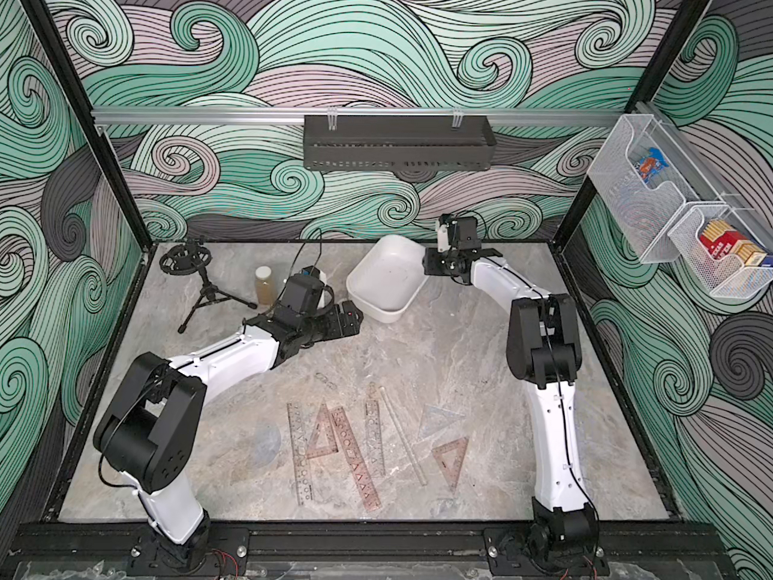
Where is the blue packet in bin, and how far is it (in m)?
(655, 160), 0.850 m
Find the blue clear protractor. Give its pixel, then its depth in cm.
(267, 439), 88.3 cm
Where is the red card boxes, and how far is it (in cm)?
(720, 238), 67.5 cm
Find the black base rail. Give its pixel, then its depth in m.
(34, 541), 0.763 m
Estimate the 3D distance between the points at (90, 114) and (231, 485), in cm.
83.5
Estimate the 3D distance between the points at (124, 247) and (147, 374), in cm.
79.0
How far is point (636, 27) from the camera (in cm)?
84.6
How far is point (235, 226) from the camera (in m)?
1.241
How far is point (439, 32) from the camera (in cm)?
85.3
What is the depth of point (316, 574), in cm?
72.8
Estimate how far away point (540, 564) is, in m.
0.702
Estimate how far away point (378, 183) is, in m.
1.134
